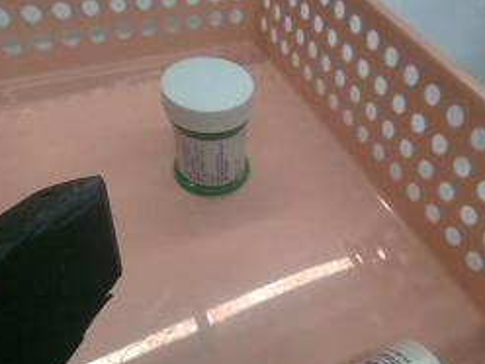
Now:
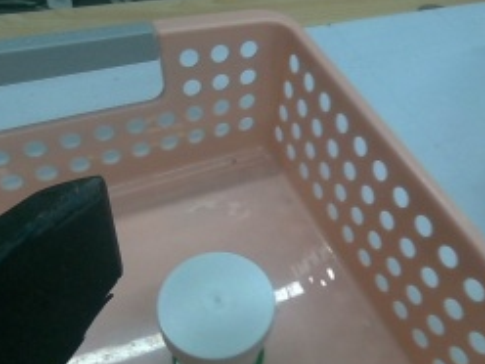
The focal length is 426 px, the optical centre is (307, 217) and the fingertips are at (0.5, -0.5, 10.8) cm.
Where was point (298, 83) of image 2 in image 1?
out of view
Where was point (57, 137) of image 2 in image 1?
[80, 2]
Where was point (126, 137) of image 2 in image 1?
[136, 13]
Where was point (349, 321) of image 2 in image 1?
[323, 155]
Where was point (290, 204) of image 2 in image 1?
[280, 87]
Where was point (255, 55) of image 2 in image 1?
out of view
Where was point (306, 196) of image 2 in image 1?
[296, 81]
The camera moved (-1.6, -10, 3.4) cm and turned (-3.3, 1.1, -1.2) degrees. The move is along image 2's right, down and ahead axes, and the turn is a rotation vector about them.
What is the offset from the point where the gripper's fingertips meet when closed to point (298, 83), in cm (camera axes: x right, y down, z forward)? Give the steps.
Same point in image 1: out of view, so can't triangulate
Depth ~ 21.1 cm
Right of the camera = (x - centre x) * depth / focal length = (298 - 307) * 21.1 / 426 = -0.4 cm
Down from the camera = (y - centre y) * depth / focal length = (83 - 217) * 21.1 / 426 = -6.6 cm
From the fingertips = (right, down, depth) - fingertips = (-0.4, -6.6, 21.1) - (0.5, -0.5, 10.8) = (-0.9, -6.1, 10.3) cm
Would closing now pinch that exact spot? no
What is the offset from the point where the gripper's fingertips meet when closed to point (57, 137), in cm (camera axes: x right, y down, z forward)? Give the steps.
Same point in image 1: (80, 2)
Lens distortion: small
Corrected for the turn = (80, 2) rotated by (3.3, -1.1, 1.2) degrees = (67, -37)
Shift in y = -37 - 137 = -174 px
Pixels from centre = -37 - 217 = -254 px
Depth = (focal length * move down - pixels from centre * move ahead) / shift = (426 * (-10) - (-254) * 3.4) / (-174) = (-4260 - (-863.6)) / (-174) = -3396.4 / (-174) = 19.5 cm
Right of the camera ~ -11.6 cm
Down from the camera ~ -3.7 cm
From the fingertips = (right, down, depth) - fingertips = (-11.6, -3.7, 19.5) - (0.5, -0.5, 10.8) = (-12.1, -3.2, 8.7) cm
Would closing now pinch that exact spot? no
